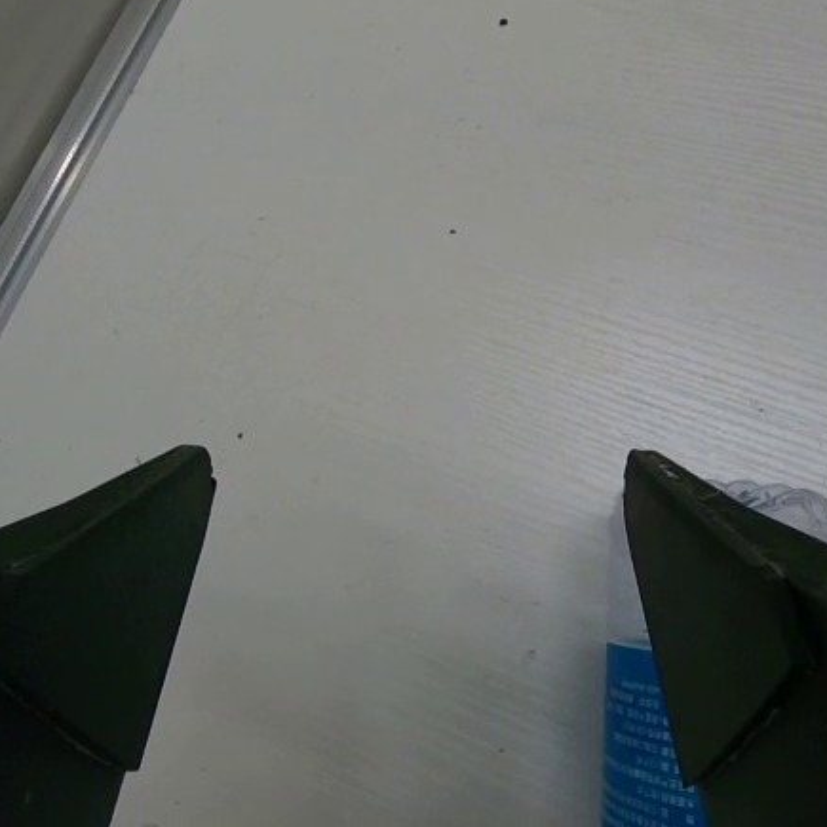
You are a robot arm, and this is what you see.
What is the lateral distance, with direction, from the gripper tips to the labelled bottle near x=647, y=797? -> Roughly 57 millimeters right.
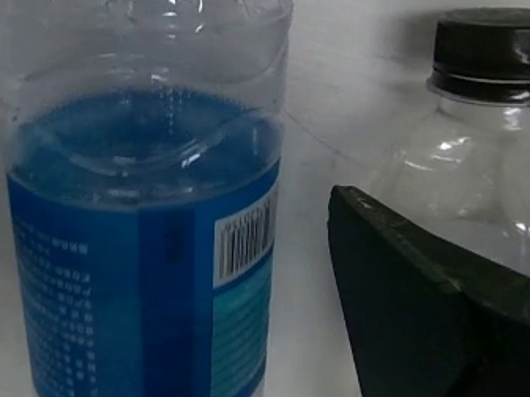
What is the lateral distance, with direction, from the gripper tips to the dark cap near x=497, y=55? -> Roughly 78 millimeters right.
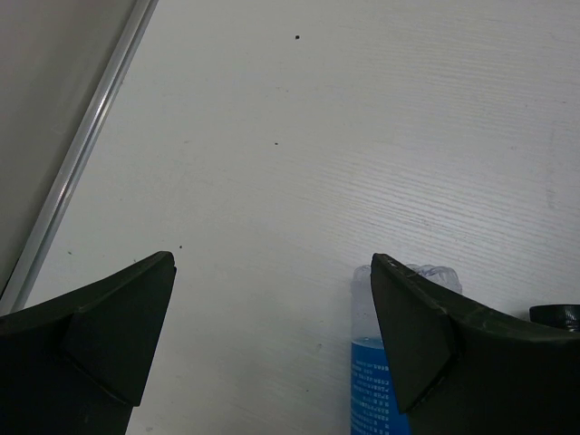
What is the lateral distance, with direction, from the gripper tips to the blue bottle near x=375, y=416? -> Roughly 53 millimeters right.
